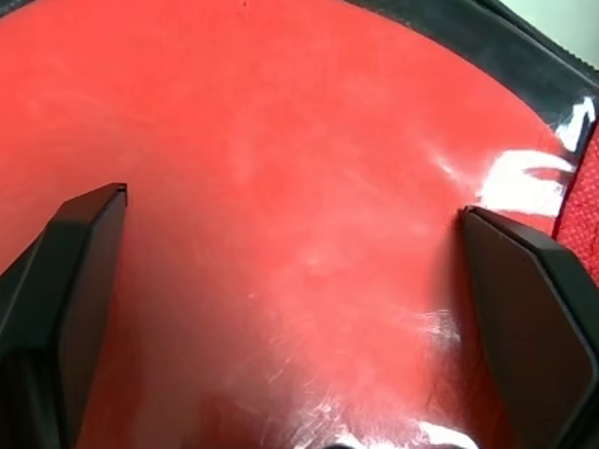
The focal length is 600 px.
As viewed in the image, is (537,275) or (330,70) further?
(330,70)

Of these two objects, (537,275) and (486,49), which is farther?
(486,49)

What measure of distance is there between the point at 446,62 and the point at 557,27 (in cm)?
6.9

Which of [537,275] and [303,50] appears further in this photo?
[303,50]

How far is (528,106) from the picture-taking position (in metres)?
0.146

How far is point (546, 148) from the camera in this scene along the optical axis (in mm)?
143

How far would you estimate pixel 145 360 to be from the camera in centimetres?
12.0

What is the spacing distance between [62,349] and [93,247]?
23mm

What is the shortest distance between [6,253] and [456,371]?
0.097 m

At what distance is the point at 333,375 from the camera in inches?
4.86

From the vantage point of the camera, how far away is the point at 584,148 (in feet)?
0.470

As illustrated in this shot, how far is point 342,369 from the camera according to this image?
0.124 meters

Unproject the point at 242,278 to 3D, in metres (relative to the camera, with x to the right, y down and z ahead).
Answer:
(-0.012, 0.011, 0.127)

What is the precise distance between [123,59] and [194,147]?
0.029m

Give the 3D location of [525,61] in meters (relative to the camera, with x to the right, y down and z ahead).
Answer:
(0.055, -0.040, 0.148)

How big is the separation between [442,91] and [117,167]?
0.079 metres

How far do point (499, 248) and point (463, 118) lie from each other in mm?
39

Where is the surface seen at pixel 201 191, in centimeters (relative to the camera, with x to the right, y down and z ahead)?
(-2.2, -0.7, 13.1)

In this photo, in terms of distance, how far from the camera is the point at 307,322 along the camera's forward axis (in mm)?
126

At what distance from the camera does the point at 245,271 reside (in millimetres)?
127

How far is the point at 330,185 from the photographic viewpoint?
0.135 meters
